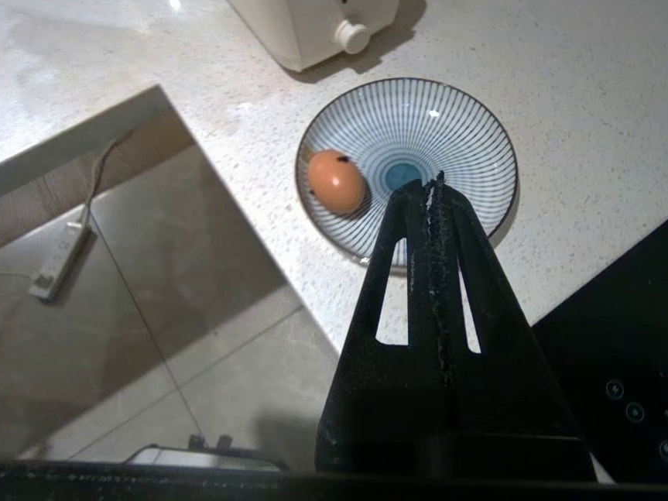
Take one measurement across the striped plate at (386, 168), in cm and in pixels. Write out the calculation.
True span ≈ 17.9 cm
Endpoints: (298, 189), (509, 140)
Span in the image = √((509 − 298)² + (189 − 140)²) = 217 px
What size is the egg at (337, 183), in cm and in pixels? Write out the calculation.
True span ≈ 5.5 cm
Endpoints: (314, 154), (356, 208)
Span in the image = √((356 − 314)² + (208 − 154)²) = 68 px
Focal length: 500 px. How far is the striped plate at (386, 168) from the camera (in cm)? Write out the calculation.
Distance from the camera = focal length × true span ÷ span in the image = 500 × 17.9 ÷ 217 = 41.2 cm
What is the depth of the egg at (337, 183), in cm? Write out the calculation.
Distance from the camera = focal length × true span ÷ span in the image = 500 × 5.5 ÷ 68 = 40.4 cm
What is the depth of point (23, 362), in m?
1.199
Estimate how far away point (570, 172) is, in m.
0.442
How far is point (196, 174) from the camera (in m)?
1.433
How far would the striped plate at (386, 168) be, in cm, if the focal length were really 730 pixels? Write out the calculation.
Distance from the camera = focal length × true span ÷ span in the image = 730 × 17.9 ÷ 217 = 60.2 cm
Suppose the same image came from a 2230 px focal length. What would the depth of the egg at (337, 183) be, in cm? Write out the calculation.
Distance from the camera = focal length × true span ÷ span in the image = 2230 × 5.5 ÷ 68 = 180.4 cm
